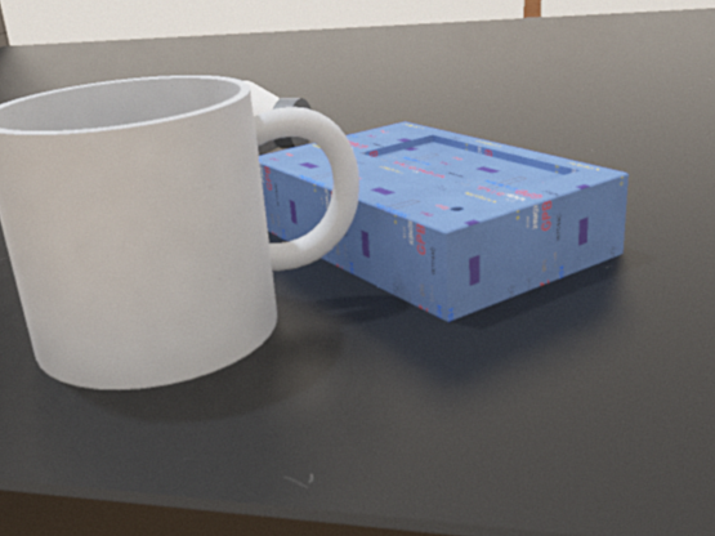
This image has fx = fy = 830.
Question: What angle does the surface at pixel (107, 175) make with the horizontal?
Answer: 90 degrees

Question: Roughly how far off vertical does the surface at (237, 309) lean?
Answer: 0 degrees

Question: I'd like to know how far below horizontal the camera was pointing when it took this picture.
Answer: 22 degrees

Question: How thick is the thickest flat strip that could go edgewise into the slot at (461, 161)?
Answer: 0.04 meters

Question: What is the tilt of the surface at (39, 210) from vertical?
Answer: 0 degrees

